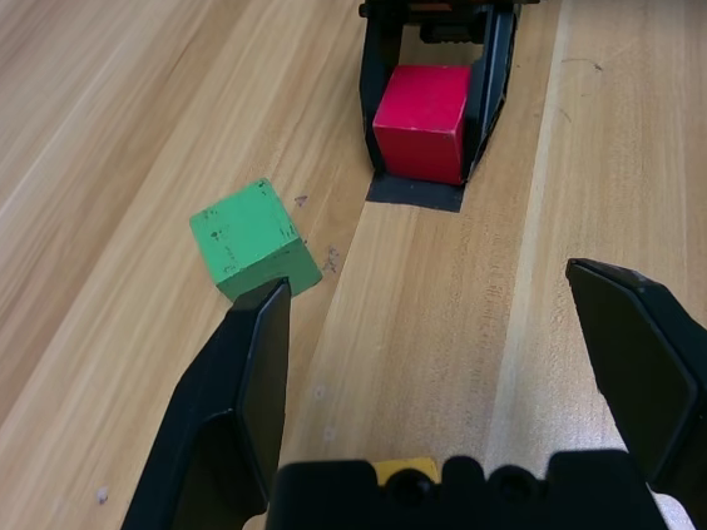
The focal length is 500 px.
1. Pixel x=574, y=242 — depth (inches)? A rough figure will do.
9
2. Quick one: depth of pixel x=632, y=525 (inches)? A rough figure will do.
2
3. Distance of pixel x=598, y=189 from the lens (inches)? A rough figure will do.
10
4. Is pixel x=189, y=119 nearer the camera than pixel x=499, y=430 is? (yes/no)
no
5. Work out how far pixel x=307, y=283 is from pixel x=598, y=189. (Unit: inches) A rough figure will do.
6
